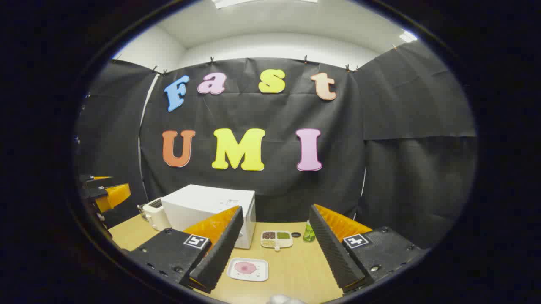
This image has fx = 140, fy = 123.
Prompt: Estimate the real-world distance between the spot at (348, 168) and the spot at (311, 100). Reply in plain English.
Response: distance from the spot at (348, 168) to the spot at (311, 100) is roughly 25.0 in

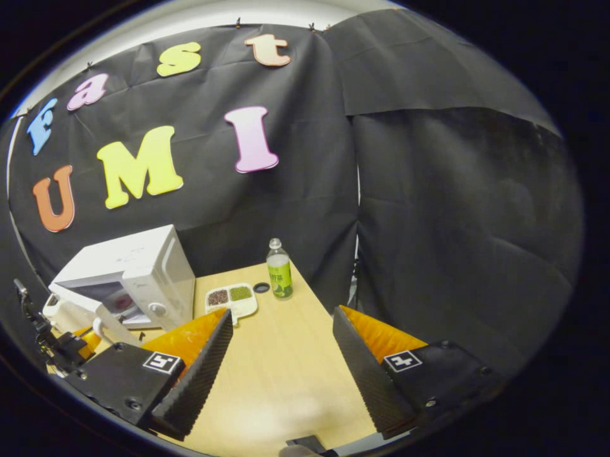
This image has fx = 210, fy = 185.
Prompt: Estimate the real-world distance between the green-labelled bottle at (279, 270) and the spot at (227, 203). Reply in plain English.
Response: distance from the green-labelled bottle at (279, 270) to the spot at (227, 203) is roughly 16.3 in

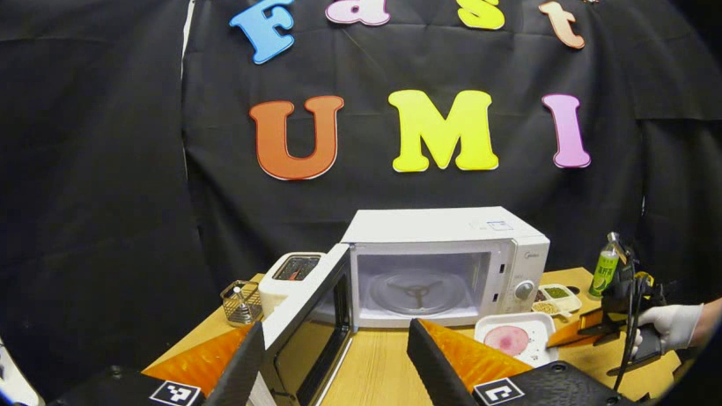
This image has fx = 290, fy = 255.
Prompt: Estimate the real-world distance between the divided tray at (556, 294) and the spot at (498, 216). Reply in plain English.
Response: distance from the divided tray at (556, 294) to the spot at (498, 216) is roughly 12.1 in

